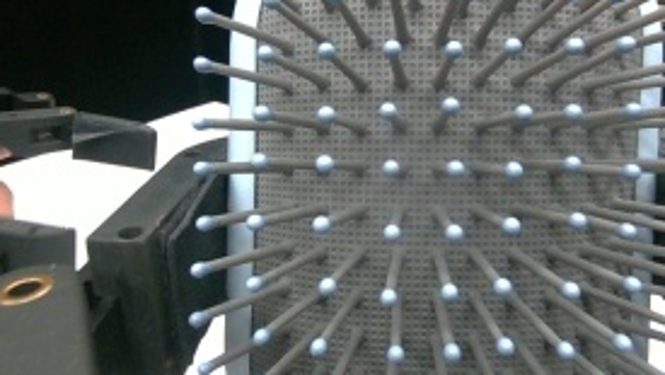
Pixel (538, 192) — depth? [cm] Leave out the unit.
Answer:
9
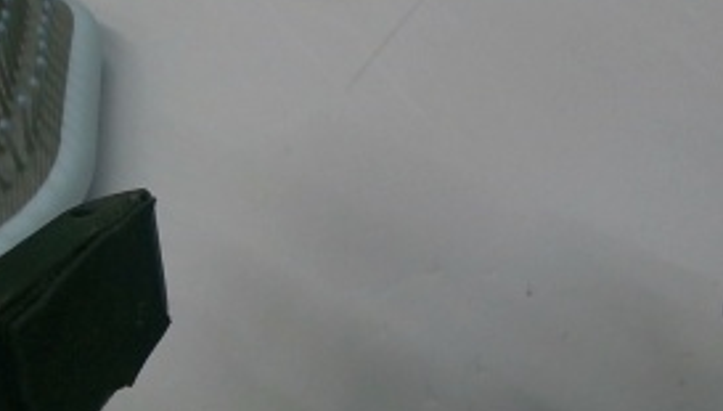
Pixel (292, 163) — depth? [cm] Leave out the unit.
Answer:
17
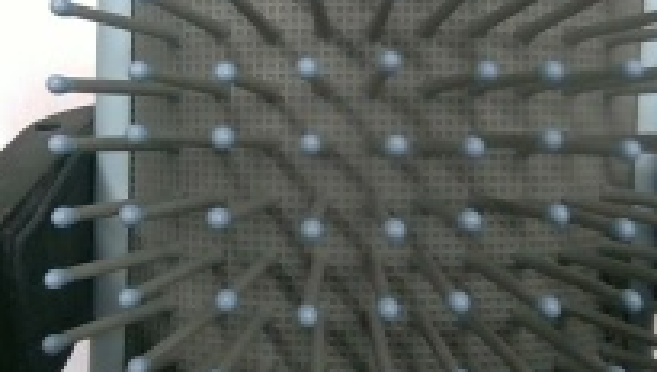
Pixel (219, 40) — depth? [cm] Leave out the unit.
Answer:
9
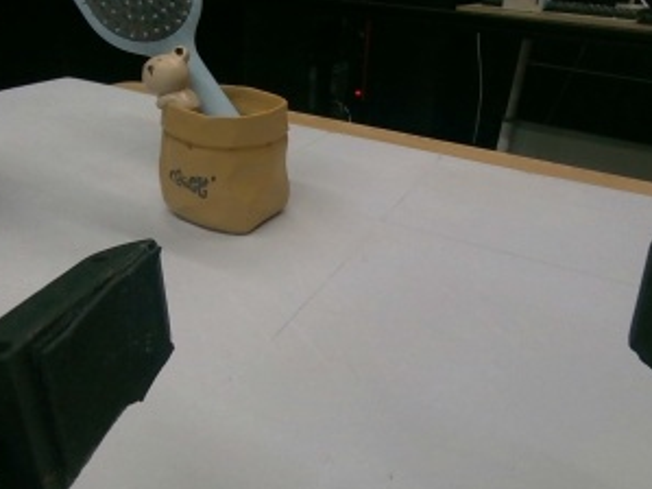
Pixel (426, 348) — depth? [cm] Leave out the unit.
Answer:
23
